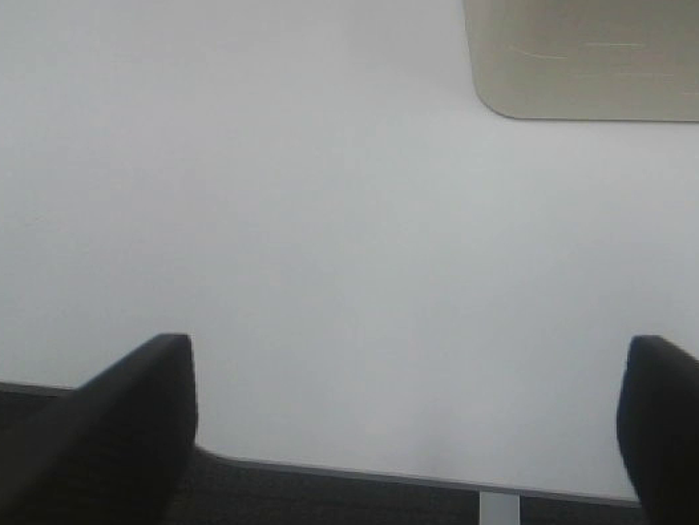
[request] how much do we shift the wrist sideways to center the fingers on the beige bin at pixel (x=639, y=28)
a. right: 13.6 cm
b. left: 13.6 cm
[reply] a. right: 13.6 cm
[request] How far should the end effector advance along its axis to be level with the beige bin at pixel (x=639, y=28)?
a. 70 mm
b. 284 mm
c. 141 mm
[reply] b. 284 mm
